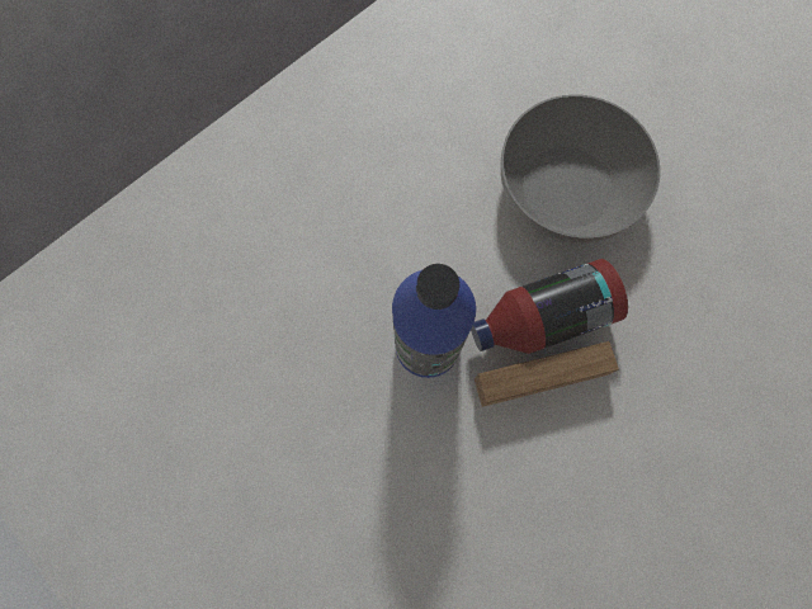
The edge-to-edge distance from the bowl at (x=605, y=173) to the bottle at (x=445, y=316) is 122 millimeters.
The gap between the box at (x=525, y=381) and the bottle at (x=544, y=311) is 8 millimeters.
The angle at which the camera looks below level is 75 degrees.
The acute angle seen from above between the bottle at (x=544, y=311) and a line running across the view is 20 degrees.
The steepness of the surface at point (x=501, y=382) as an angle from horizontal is 0 degrees.
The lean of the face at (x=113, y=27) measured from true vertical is 0 degrees.
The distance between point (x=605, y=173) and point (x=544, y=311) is 208 millimeters.
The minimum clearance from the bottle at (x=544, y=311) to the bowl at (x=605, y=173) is 19 millimeters.
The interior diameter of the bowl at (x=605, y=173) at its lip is 158 millimeters.
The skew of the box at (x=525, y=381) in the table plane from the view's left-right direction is 14 degrees.
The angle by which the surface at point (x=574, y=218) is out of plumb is 90 degrees.
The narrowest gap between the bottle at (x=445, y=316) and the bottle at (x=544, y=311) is 10 millimeters.
